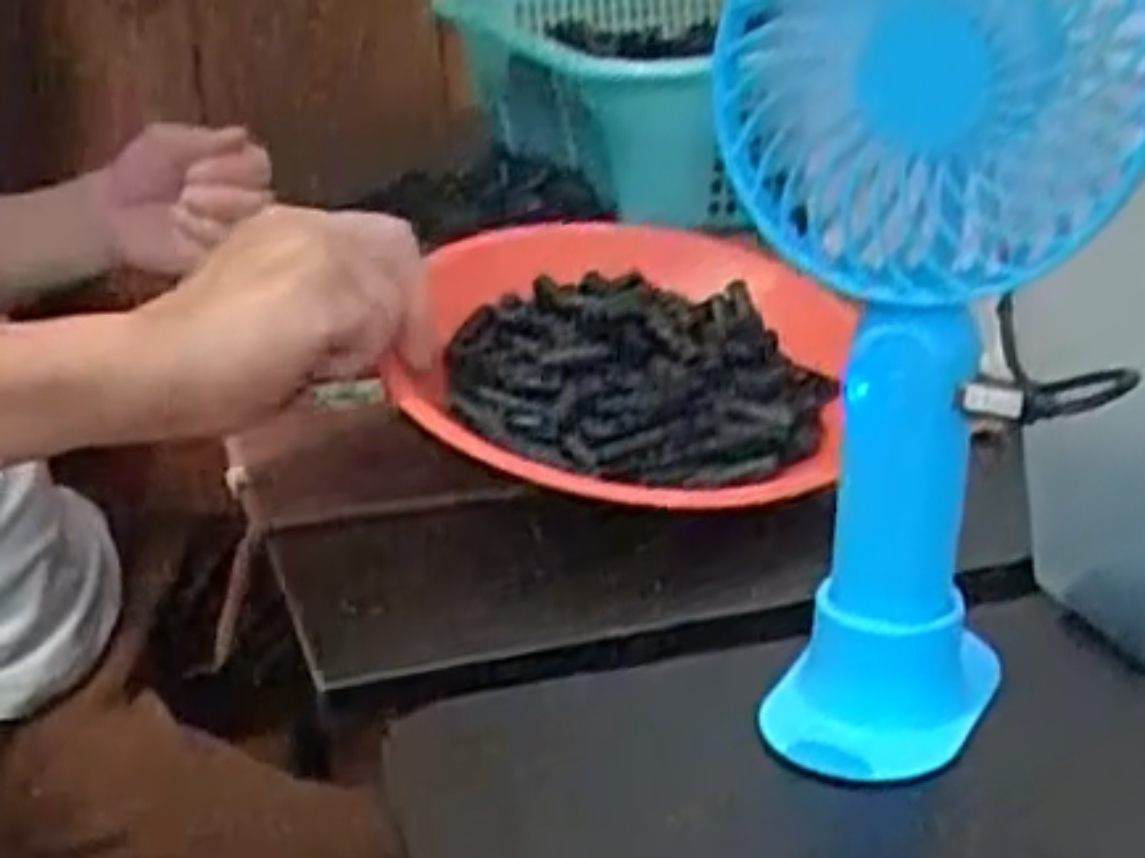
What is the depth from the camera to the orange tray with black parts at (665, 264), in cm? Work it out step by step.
Opposite edges: (383, 374), (843, 428)
Physical span across the line of sight ≈ 18.4 cm
Span in the image = √((843 - 383)² + (428 - 374)²) = 463 px
Focal length ≈ 1530 px
Depth = focal length · physical span / span in the image = 1530 · 18.4 / 463 = 60.8 cm
